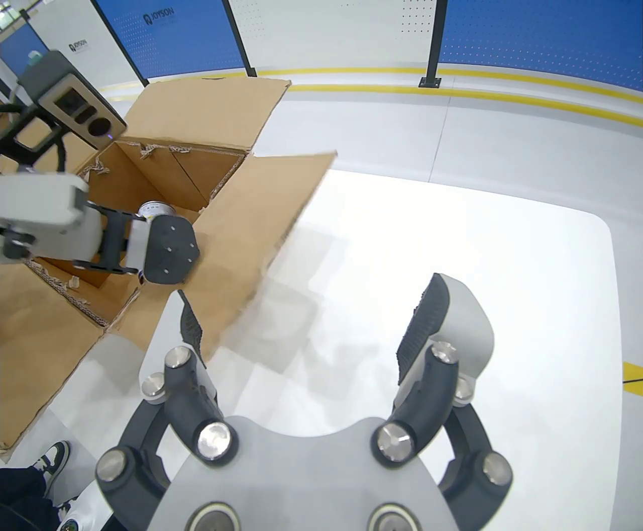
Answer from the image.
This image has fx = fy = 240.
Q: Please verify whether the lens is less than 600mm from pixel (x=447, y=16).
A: No.
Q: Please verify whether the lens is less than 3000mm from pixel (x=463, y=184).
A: Yes.
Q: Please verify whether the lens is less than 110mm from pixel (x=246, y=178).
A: No.
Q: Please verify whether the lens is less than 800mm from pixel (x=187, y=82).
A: Yes.
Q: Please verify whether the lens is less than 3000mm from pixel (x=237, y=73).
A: Yes.
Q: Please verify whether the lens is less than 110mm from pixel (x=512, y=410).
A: No.
